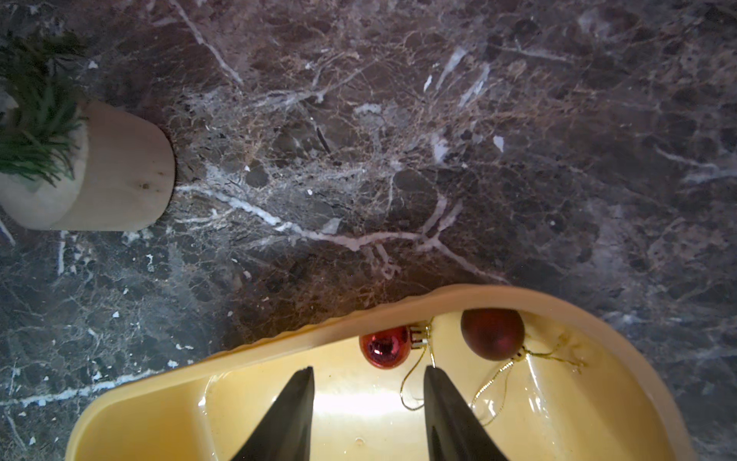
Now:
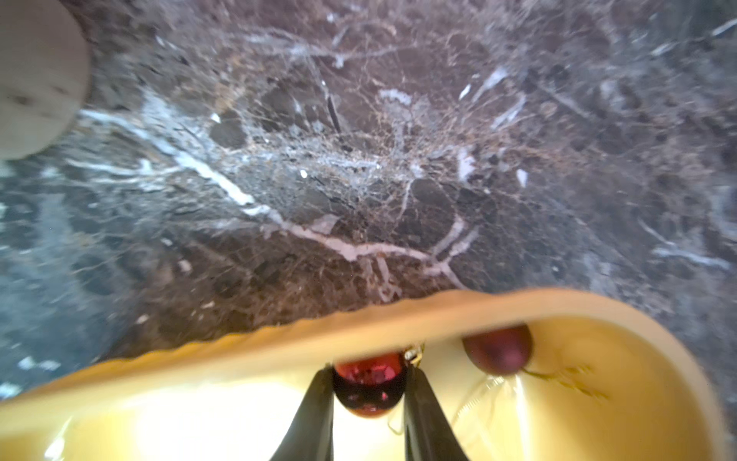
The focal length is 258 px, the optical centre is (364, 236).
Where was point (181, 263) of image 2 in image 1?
[245, 273]
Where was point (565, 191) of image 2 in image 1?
[551, 143]
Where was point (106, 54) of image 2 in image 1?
[182, 147]
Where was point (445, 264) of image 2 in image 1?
[435, 239]
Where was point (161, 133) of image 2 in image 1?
[219, 189]
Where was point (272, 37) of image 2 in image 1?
[271, 98]
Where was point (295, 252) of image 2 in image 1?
[314, 252]
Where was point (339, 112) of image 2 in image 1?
[327, 137]
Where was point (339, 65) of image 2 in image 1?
[320, 100]
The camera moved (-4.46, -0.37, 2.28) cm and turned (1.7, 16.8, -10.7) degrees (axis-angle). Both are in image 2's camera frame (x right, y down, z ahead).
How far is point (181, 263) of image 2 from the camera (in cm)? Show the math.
Same point in image 1: (245, 273)
Lens distortion: small
Without the rotation = (245, 273) rotated by (-1.7, -16.8, 10.7) degrees = (128, 254)
Disparity in x = 128 - 181 = -53 px
Pixels from centre = 128 - 364 = -236 px
Depth = (focal length × move right - pixels from centre × move ahead) / disparity = (258 × (-4.46) - (-236) × 2.28) / (-53) = (-1150.68 - (-538.08)) / (-53) = -612.6 / (-53) = 11.6 cm
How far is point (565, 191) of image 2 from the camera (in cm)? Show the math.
Same point in image 1: (551, 143)
Lens distortion: small
Without the rotation = (551, 143) rotated by (-1.7, -16.8, 10.7) degrees = (463, 189)
Disparity in x = 463 - 565 = -102 px
Pixels from centre = 463 - 364 = 99 px
Depth = (focal length × move right - pixels from centre × move ahead) / disparity = (258 × (-4.46) - 99 × 2.28) / (-102) = (-1150.68 - 225.72) / (-102) = -1376.4 / (-102) = 13.5 cm
